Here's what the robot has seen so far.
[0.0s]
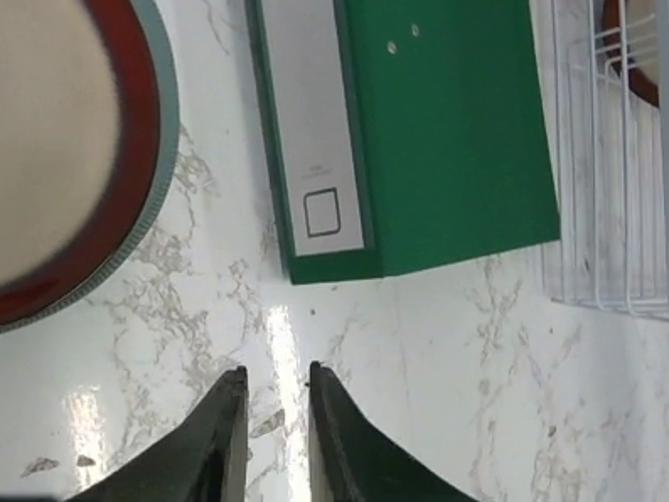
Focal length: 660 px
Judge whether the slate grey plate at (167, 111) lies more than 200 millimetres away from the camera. yep
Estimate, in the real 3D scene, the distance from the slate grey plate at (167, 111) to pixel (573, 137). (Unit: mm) about 404 millimetres
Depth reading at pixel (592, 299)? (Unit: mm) about 601 millimetres
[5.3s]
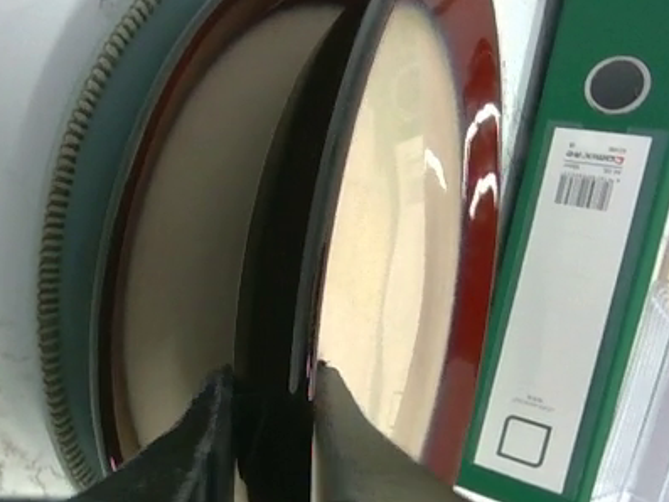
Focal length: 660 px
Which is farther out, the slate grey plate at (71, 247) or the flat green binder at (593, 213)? the flat green binder
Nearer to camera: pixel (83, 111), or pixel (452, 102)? pixel (83, 111)
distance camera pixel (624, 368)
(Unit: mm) about 348 millimetres
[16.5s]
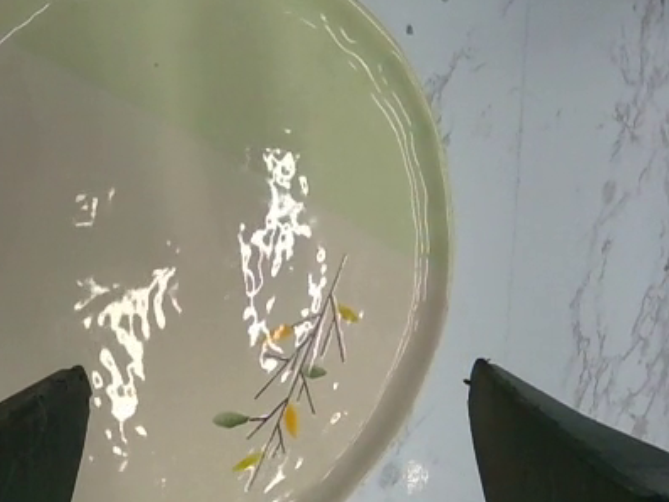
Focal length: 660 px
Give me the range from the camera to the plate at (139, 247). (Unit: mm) about 202 millimetres
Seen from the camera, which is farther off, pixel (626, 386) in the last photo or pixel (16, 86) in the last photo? pixel (626, 386) in the last photo
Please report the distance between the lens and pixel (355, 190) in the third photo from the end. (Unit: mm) about 339 millimetres
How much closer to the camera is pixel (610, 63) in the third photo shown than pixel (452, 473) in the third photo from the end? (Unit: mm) 115 millimetres
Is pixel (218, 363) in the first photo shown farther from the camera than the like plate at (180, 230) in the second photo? yep
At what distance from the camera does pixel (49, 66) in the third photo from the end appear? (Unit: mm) about 286 millimetres
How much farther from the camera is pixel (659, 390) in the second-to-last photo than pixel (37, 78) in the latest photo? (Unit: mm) 679 millimetres
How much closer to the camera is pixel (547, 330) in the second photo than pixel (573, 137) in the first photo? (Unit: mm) 240 millimetres
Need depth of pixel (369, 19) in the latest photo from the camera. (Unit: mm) about 230 millimetres
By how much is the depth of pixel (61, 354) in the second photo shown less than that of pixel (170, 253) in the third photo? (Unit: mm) 66 millimetres
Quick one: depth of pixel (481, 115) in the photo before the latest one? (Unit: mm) about 250 millimetres
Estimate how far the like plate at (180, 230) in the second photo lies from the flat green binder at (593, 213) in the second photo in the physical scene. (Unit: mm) about 267 millimetres
